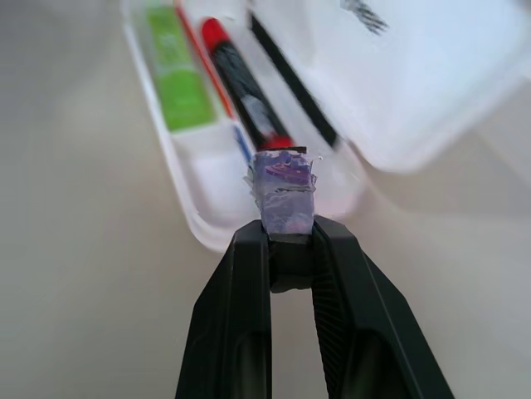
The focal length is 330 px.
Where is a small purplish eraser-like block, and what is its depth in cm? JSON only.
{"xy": [286, 187], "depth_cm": 9.4}
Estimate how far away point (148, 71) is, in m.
0.216
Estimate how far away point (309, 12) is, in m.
0.220
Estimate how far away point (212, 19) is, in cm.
23.4
